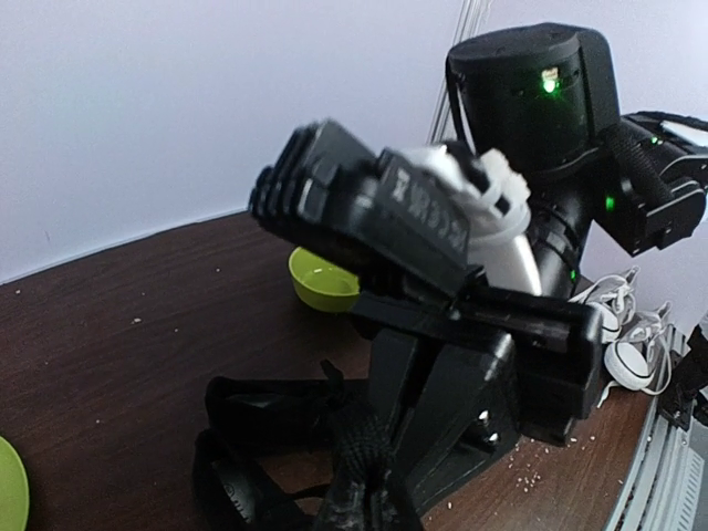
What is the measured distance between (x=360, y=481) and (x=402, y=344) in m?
0.059

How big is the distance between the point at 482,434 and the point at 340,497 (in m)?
0.072

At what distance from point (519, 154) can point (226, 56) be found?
1.714ft

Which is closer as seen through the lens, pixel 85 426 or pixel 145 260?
pixel 85 426

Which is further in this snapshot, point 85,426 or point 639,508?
point 639,508

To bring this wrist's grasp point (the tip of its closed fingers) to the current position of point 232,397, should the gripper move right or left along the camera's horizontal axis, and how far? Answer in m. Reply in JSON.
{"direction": "left", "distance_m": 0.107}

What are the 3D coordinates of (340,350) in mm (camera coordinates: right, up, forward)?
(-27, -85, 428)

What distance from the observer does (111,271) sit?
0.444m

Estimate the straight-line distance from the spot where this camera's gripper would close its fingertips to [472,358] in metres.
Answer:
0.046

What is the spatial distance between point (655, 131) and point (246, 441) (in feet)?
1.239

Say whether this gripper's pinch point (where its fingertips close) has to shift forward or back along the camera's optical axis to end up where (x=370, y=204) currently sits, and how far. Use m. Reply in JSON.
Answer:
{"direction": "back", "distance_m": 0.026}

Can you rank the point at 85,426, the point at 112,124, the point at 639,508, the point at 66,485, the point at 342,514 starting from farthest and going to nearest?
the point at 112,124, the point at 639,508, the point at 85,426, the point at 66,485, the point at 342,514

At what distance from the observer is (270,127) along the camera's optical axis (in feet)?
1.996

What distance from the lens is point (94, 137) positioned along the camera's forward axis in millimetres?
406

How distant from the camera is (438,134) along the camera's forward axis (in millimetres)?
928

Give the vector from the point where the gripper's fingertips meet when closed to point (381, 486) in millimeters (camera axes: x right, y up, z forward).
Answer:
(3, 6, -18)

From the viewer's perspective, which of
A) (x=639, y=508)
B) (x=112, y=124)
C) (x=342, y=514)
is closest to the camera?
(x=342, y=514)

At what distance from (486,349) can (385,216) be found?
0.209 ft

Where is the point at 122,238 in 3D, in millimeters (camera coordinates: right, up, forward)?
(-385, 61, 508)

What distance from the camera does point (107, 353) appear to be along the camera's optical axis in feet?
1.132

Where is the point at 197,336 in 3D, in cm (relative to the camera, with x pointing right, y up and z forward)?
(-19.1, -6.9, 39.7)

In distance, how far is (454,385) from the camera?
0.363ft

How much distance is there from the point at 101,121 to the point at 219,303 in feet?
1.034

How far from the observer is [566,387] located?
111mm

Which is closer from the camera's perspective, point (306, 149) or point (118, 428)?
point (306, 149)

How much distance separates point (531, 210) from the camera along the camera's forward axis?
15.7 centimetres

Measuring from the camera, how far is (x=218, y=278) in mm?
483
